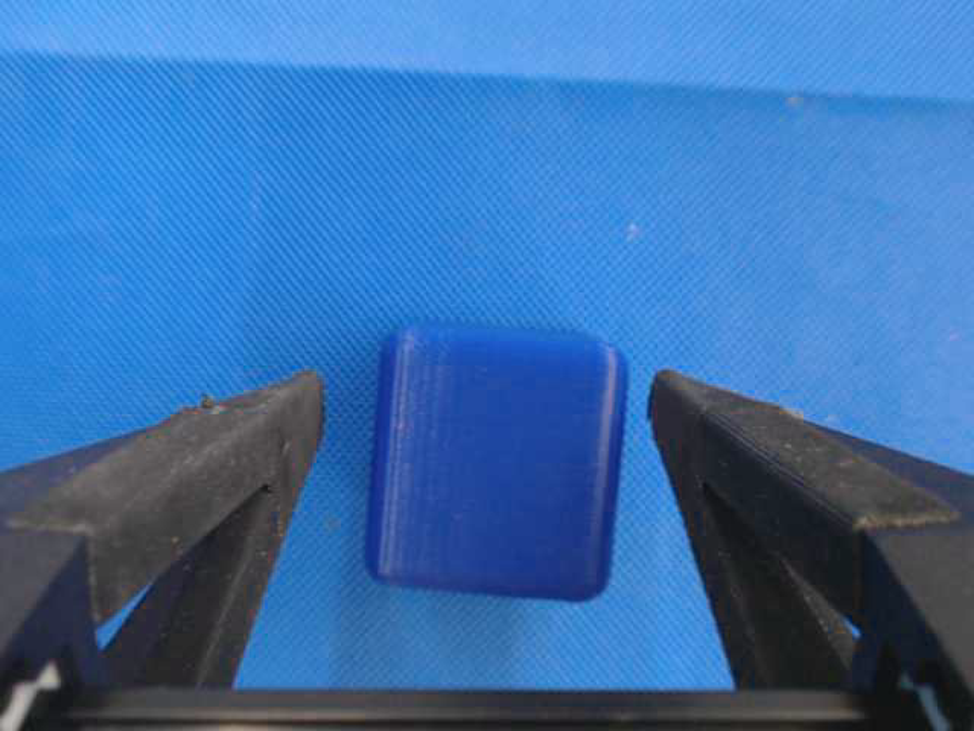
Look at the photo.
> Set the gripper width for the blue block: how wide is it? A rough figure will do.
0.04 metres
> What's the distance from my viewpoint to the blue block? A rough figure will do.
0.14 metres
